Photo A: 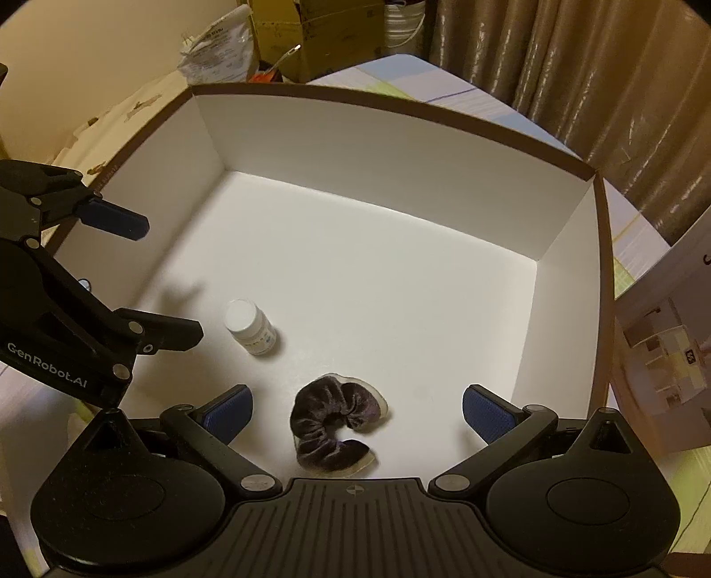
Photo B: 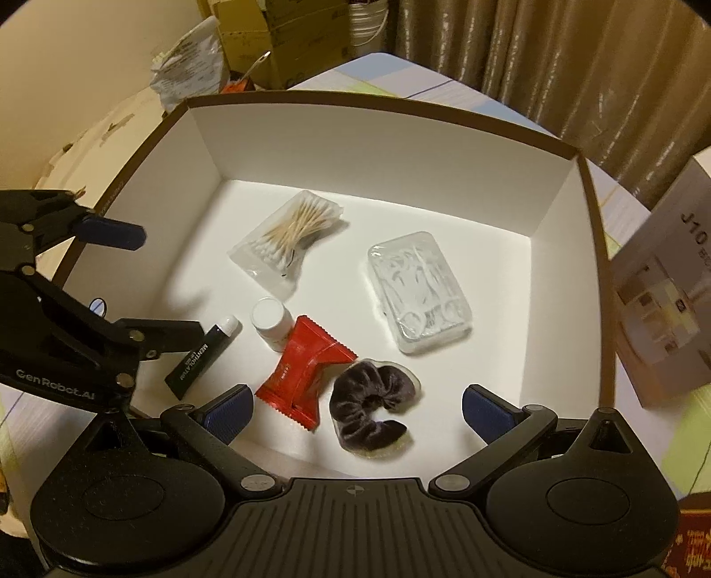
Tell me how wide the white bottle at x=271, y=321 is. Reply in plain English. It measures about 0.034 meters.
